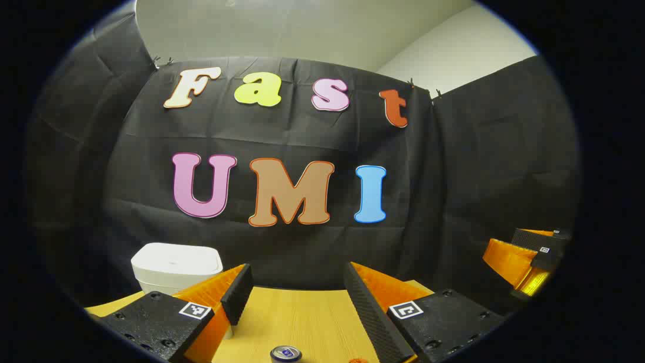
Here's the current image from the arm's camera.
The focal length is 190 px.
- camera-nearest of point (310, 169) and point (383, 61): Point (310, 169)
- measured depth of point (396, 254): 733 mm
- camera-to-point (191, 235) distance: 609 mm
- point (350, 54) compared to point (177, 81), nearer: Point (177, 81)
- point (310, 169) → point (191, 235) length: 599 mm
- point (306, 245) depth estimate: 733 mm
